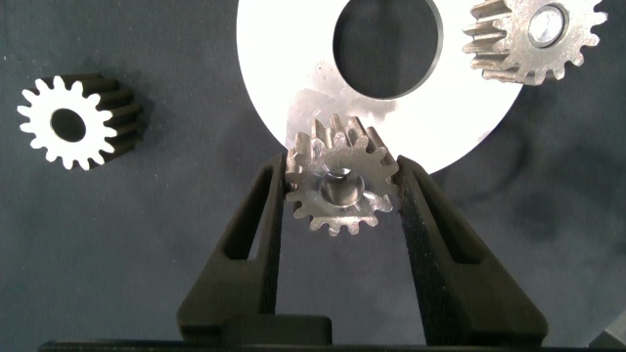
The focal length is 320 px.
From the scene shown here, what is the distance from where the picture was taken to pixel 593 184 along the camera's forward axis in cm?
18.0

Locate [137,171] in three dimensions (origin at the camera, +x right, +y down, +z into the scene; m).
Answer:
(-0.096, -0.002, 0.174)

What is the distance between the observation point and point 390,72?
155 millimetres

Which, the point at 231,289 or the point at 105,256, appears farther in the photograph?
the point at 105,256

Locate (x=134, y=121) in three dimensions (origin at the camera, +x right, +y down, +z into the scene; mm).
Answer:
(-91, -27, 161)

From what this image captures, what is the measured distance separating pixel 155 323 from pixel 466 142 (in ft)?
0.73

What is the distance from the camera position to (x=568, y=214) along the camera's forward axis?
187 mm

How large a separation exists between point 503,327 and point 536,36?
110mm

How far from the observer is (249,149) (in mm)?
170

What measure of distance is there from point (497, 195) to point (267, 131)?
0.14 m

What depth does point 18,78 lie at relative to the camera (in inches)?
6.15

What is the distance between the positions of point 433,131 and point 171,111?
5.29 inches

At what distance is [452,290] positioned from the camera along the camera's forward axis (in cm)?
7.0

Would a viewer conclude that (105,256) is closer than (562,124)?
No

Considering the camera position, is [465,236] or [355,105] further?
[355,105]

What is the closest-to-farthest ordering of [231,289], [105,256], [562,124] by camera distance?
[231,289] → [562,124] → [105,256]

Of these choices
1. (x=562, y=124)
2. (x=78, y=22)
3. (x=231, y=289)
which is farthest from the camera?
(x=562, y=124)

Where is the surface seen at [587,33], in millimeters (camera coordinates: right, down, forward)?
(104, -54, 119)

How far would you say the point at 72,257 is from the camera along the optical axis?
19.2 centimetres

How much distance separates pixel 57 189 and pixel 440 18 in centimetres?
22.0

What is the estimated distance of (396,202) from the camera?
18.8cm

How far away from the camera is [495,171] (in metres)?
0.18

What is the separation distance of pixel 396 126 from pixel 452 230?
81 millimetres
